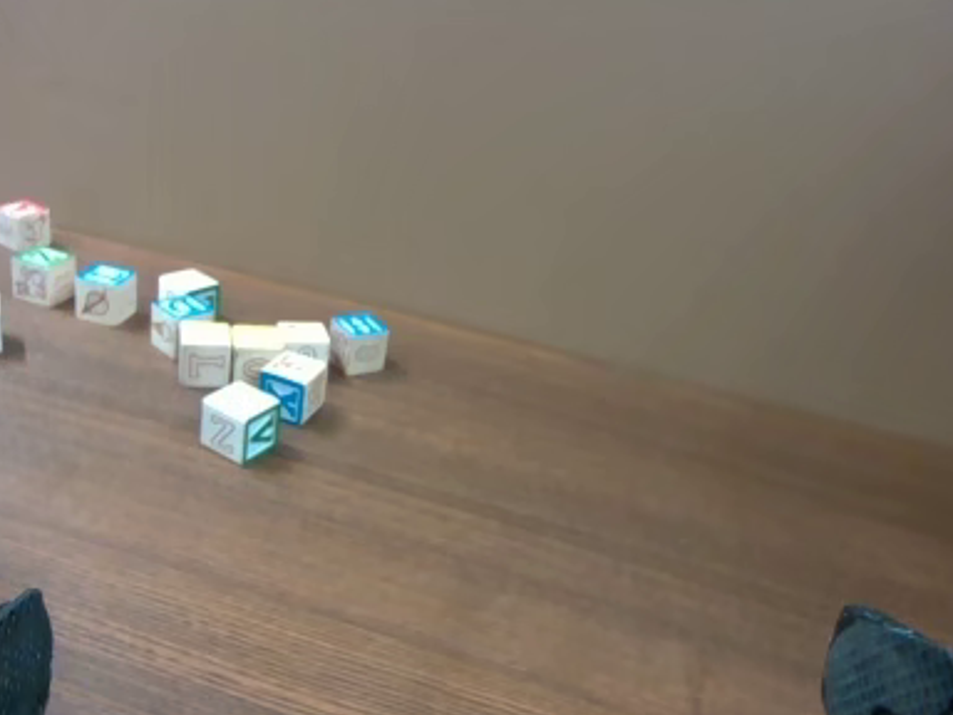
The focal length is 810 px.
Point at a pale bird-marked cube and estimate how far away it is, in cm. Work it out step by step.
Location: (239, 423)
Endpoints: (240, 383), (240, 463)
Apparent size = 463 - 383 = 80 px
Real size ≈ 4.3 cm
Distance from the camera = focal length * real size / apparent size = 810 * 4.3 / 80 = 43.5 cm
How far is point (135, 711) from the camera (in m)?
0.288
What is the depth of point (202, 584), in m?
0.349
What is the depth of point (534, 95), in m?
0.571
